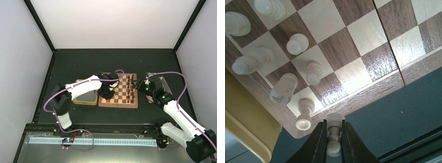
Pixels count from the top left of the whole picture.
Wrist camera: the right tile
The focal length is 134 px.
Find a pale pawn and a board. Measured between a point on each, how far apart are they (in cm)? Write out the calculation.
Pale pawn: at (334, 135), depth ≈ 8.7 cm
Board: at (367, 91), depth ≈ 14.3 cm
Gap across the image ≈ 4.4 cm
Depth gap = 14.3 - 8.7 = 5.6 cm
Distance = √(gap across the image² + depth gap²) = √(4.4² + 5.6²) = 7.1 cm
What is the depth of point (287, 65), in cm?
12.5
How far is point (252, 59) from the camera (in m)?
0.089
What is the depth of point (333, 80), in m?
0.135
